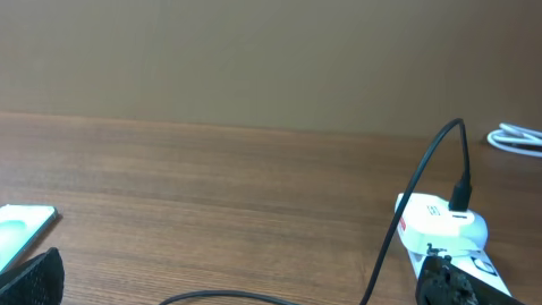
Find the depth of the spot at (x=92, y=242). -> 368 mm
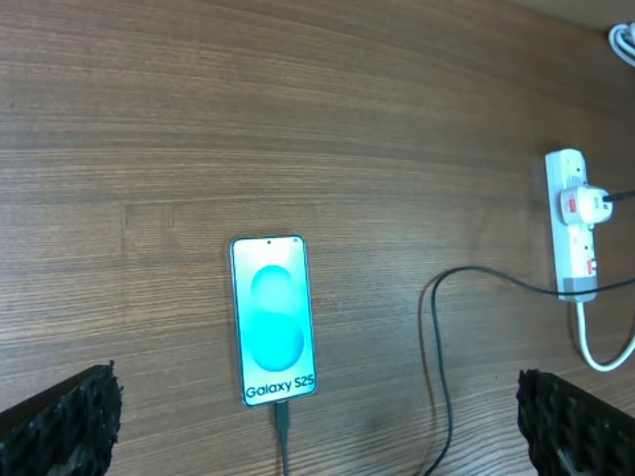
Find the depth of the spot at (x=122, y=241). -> 345 mm
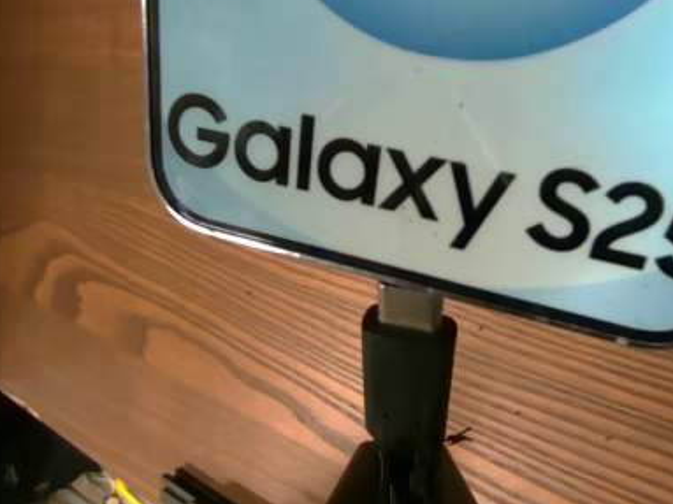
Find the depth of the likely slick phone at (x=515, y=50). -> 54 mm
